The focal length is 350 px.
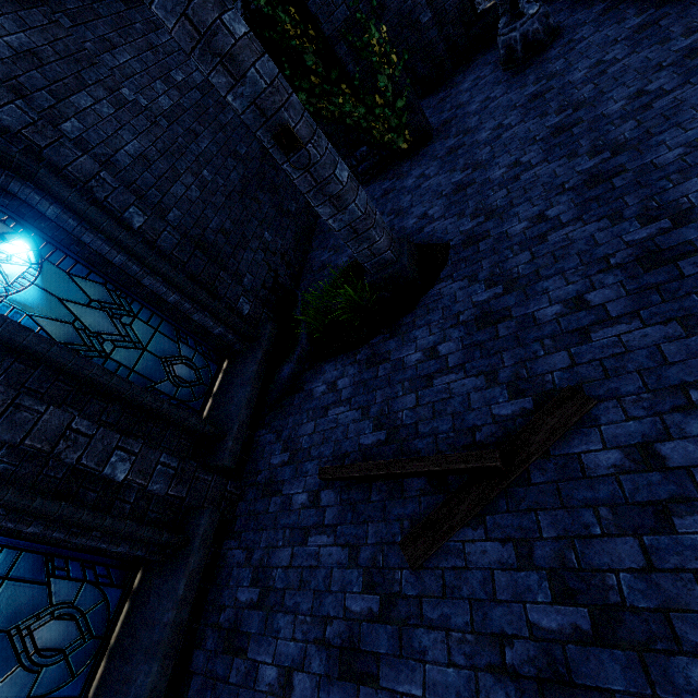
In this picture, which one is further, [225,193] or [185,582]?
[225,193]

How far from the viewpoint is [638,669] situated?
188 centimetres

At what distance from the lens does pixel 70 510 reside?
311 centimetres

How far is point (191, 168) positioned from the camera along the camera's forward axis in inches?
238

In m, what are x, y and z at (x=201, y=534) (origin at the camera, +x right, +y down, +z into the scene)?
(-1.63, 2.05, 3.85)

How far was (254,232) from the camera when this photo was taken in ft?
22.6

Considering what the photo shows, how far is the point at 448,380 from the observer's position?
3711mm

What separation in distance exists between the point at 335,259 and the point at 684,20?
5968 mm

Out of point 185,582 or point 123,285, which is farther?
point 123,285

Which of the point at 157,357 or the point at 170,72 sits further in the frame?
the point at 170,72

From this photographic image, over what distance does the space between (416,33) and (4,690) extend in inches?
502

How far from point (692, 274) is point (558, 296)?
95cm

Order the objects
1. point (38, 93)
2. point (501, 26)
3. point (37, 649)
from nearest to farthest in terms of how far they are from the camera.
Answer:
point (37, 649) → point (38, 93) → point (501, 26)

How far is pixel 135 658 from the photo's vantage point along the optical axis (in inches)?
130

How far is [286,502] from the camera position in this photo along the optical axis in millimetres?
4145

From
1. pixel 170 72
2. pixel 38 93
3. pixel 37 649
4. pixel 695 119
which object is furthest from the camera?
pixel 170 72

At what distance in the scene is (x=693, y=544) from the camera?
2.01m

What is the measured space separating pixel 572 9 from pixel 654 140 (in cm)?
562

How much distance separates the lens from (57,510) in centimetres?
304

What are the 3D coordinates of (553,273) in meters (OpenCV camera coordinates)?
(2.15, -0.80, 3.67)

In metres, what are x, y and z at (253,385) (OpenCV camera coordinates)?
(-1.40, 0.54, 5.12)

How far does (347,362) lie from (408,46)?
8722mm

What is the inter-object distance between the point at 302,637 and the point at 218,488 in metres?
2.06
